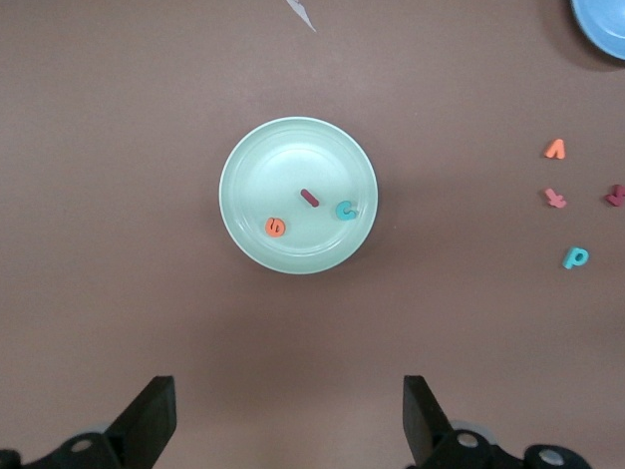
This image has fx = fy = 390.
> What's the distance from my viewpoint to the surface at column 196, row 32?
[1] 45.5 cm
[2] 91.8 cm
1
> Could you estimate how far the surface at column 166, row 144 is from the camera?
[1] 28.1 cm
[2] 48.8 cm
2
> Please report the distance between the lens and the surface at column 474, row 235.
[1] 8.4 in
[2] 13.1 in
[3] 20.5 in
3
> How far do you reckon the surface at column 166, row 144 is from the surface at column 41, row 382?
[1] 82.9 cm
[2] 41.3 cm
2
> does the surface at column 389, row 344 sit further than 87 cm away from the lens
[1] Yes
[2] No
2
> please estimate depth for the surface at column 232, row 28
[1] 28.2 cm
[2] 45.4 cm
2
